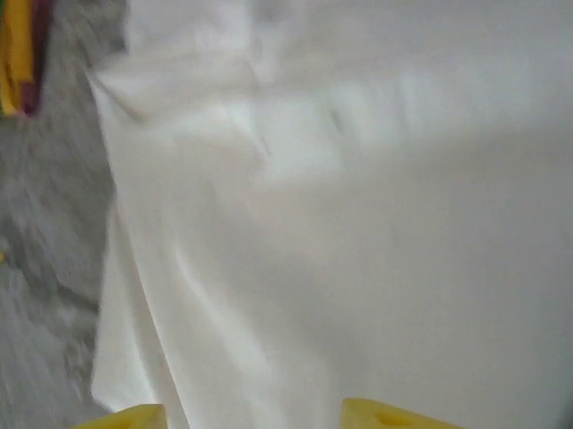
Operator: which way from the jaws is the white t-shirt located at (375, 208) in the image, right or left?
A. left
B. right
Robot: B
Operator: After a forward step of 5 centimeters, would the gripper's fingertips sit beyond the white t-shirt located at (375, 208)?
A. No
B. Yes
Robot: A
